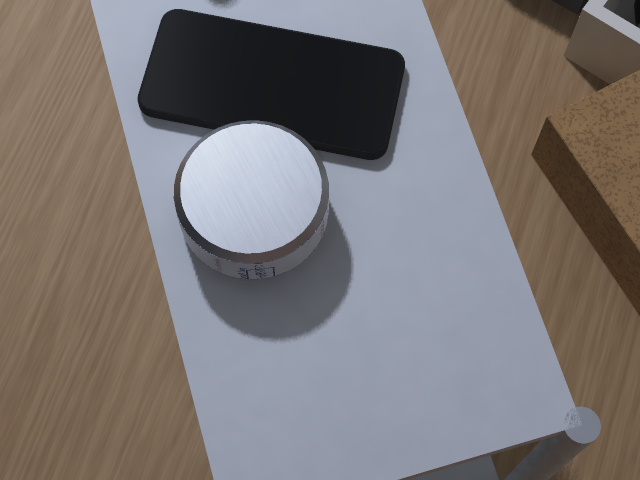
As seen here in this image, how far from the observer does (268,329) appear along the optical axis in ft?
2.07

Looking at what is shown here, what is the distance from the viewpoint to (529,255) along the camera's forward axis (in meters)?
0.94

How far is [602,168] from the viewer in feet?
2.92

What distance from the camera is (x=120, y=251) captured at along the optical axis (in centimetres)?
93.8

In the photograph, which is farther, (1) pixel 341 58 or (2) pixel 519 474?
(2) pixel 519 474

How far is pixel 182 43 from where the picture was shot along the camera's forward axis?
0.69 meters

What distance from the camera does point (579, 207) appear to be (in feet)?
3.05

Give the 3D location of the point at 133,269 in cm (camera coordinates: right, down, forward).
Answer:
(-15.2, 2.4, 93.2)

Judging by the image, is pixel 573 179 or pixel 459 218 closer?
pixel 459 218

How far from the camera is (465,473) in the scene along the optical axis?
863 millimetres

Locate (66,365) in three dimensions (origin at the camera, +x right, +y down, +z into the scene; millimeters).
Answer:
(-200, 99, 903)

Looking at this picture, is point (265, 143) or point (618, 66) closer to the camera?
point (265, 143)

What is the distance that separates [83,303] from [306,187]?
359mm

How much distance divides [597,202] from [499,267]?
0.28m

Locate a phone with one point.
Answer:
(273, 81)

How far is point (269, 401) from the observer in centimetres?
61.6

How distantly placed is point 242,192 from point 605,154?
0.38 m

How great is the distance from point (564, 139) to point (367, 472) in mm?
394
